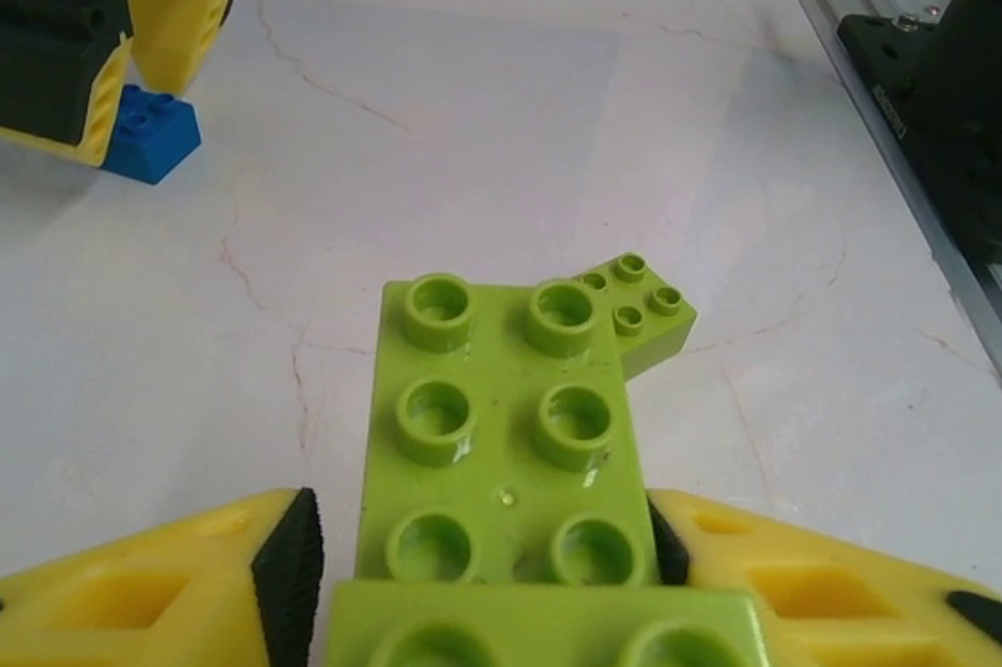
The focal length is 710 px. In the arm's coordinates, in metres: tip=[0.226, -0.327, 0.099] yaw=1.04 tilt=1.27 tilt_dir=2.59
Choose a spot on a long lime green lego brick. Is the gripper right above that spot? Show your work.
Long lime green lego brick: pixel (407, 639)
Spot straight below the gripper: (472, 525)
Gap right in the image ≈ -0.006 m
Gap up in the image ≈ -0.025 m
Image right, in the arm's axes = (cos(yaw), sin(yaw)) = (cos(1.04), sin(1.04)) = (0.506, 0.862)
Image up, in the arm's axes = (-sin(yaw), cos(yaw)) = (-0.862, 0.506)
Move = gap right × image right + gap up × image up = -0.006 × (0.506, 0.862) + (-0.025) × (-0.862, 0.506) = (0.019, -0.018) m
Goal = tip + move = (0.226, -0.327) + (0.019, -0.018) = (0.245, -0.345) m
Distance to move = √(0.019² + (-0.018)²) = 0.026 m
Lined up (within 0.02 m)? 0.026 ≥ 0.02, so no
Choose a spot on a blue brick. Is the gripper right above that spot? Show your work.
Blue brick: pixel (156, 138)
Spot straight below the gripper: (472, 525)
Gap right in the image ≈ -0.113 m
Gap up in the image ≈ 0.181 m
Image right, in the arm's axes = (cos(yaw), sin(yaw)) = (cos(1.04), sin(1.04)) = (0.506, 0.862)
Image up, in the arm's axes = (-sin(yaw), cos(yaw)) = (-0.862, 0.506)
Move = gap right × image right + gap up × image up = -0.113 × (0.506, 0.862) + 0.181 × (-0.862, 0.506) = (-0.213, -0.006) m
Goal = tip + move = (0.226, -0.327) + (-0.213, -0.006) = (0.013, -0.333) m
Distance to move = √((-0.213)² + (-0.006)²) = 0.213 m
Lined up (within 0.02 m)? 0.213 ≥ 0.02, so no
